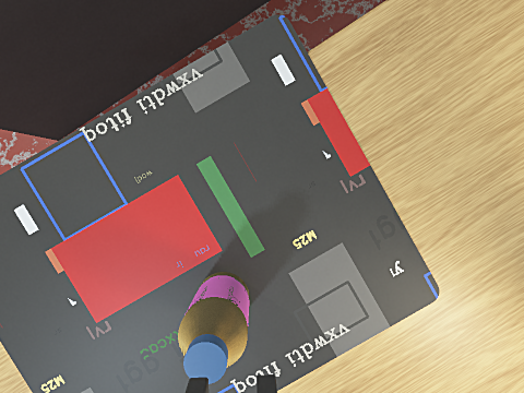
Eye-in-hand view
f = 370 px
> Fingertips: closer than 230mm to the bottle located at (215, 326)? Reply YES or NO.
YES
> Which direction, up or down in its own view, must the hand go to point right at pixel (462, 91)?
up
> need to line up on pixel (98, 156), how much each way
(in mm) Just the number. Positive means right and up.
(-153, +106)
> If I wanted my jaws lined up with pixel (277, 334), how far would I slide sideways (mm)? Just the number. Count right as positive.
+36
